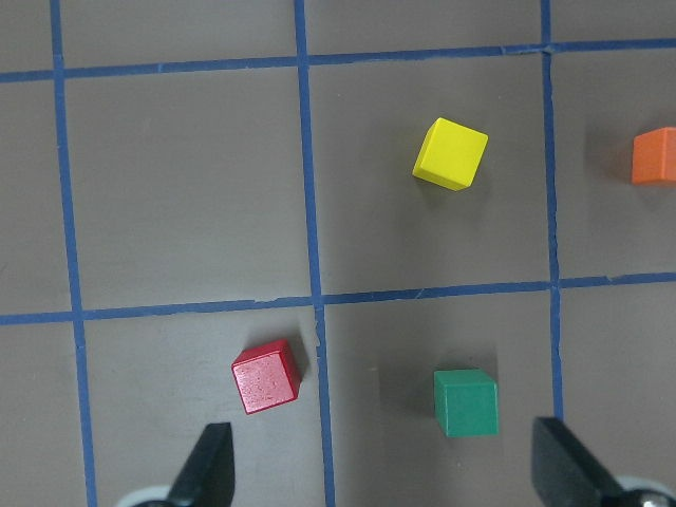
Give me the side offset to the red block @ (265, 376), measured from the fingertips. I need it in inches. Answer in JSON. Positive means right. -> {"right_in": -3}
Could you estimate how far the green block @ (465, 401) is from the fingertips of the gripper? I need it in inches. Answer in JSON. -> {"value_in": 12}
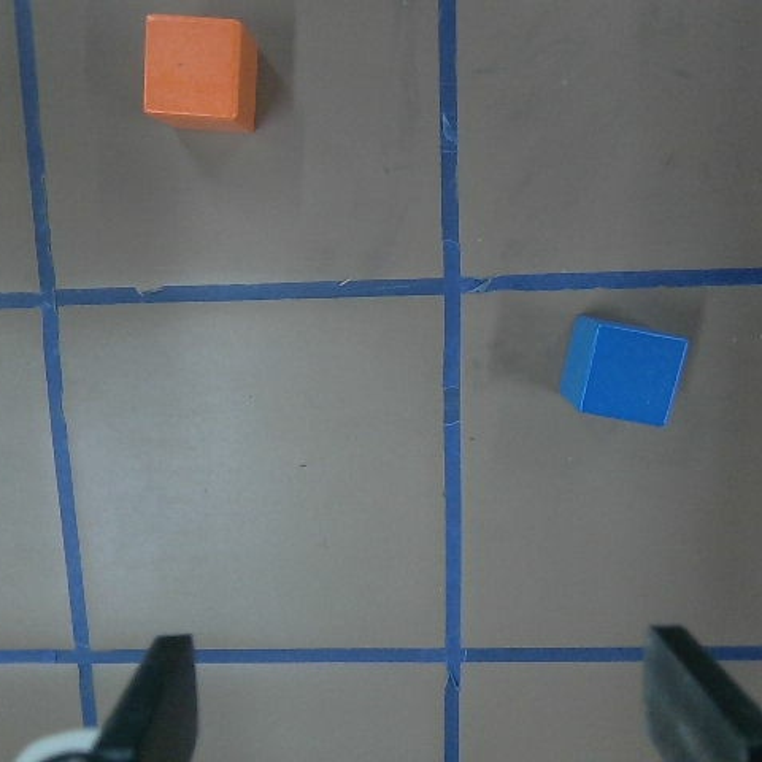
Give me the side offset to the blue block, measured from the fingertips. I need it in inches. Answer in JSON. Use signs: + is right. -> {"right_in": 5}
